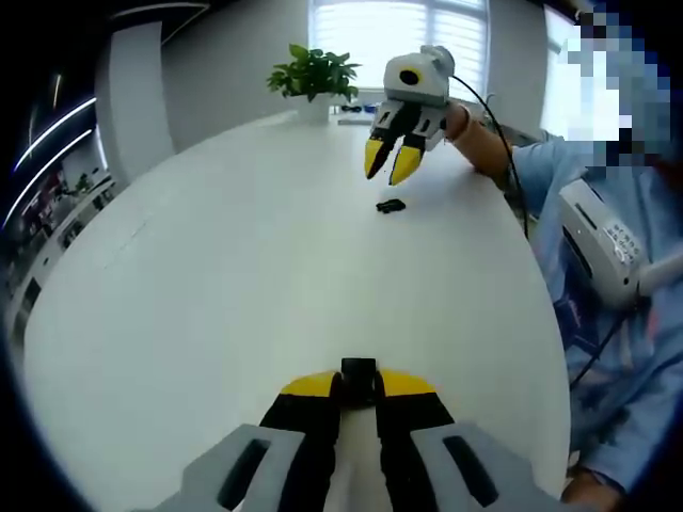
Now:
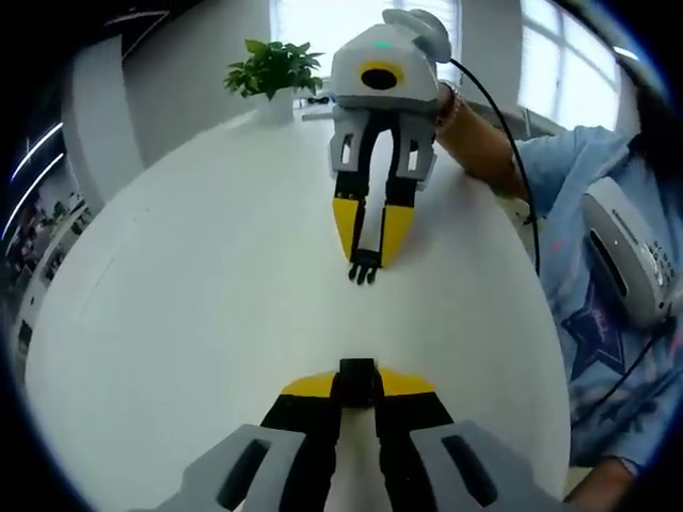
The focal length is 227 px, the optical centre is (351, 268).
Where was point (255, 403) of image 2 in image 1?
[303, 307]
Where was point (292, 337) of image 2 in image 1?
[337, 265]
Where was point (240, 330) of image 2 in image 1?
[294, 259]
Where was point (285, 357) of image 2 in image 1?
[331, 277]
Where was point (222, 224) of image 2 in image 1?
[275, 194]
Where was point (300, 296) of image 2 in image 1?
[344, 241]
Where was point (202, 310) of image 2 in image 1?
[259, 247]
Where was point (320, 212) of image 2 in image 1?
[359, 193]
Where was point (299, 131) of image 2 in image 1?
[333, 134]
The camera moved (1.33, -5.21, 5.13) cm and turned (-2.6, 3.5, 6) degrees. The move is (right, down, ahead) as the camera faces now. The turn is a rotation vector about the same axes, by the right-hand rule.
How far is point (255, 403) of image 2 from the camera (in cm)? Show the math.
In image 1: (303, 307)
Lens distortion: too large to triangulate
Estimated depth ≈ 10.3 cm
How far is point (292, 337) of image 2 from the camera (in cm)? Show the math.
In image 1: (337, 265)
Lens distortion: small
With the camera's turn undone = (337, 265) rotated by (2.6, -3.5, -6) degrees = (322, 257)
Parallax in y = 257 − 337 = -80 px
Pixels from centre = 257 − 268 = -11 px
Depth = (focal length × move down − pixels from centre × move ahead) / parallax = (227 × (-5.21) − (-11) × 5.13) / (-80) = (-1182.67 − (-56.43)) / (-80) = -1126.24 / (-80) = 14.1 cm
